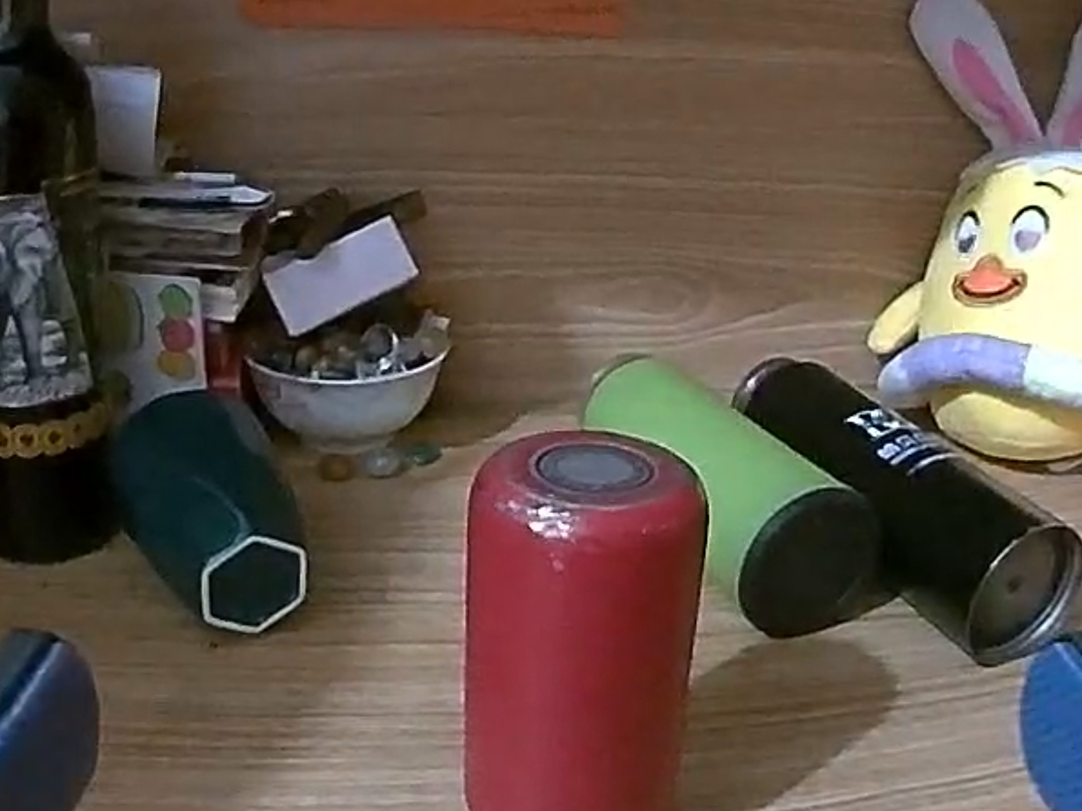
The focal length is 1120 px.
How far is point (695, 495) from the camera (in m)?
0.273
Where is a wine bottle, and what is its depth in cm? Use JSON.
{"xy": [11, 111], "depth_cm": 39.3}
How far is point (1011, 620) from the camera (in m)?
0.421
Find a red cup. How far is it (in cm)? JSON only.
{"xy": [586, 530], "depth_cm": 25.8}
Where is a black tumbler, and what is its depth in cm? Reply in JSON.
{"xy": [991, 571], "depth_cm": 39.6}
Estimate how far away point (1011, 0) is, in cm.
64.7
